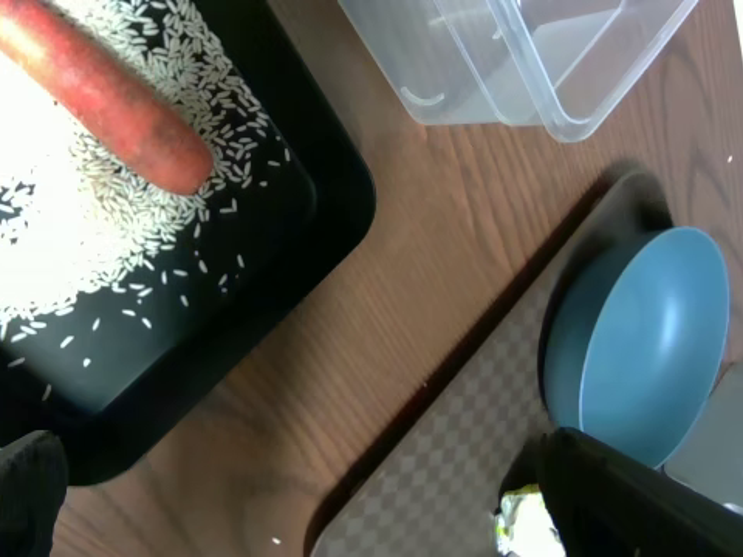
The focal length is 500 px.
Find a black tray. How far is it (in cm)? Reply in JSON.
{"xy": [112, 415], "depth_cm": 23.1}
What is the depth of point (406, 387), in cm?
32.8
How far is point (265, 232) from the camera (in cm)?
25.6
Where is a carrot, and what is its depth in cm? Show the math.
Location: (143, 132)
Endpoints: (63, 104), (108, 53)
Size in pixels = √((108 − 63)² + (104 − 53)²) = 68 px
True size ≈ 2.6 cm
Depth = focal length × true size ÷ size in pixels = 500 × 2.6 ÷ 68 = 19.1 cm
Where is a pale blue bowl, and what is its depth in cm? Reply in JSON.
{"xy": [638, 325], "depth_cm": 43.0}
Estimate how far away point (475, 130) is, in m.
0.315
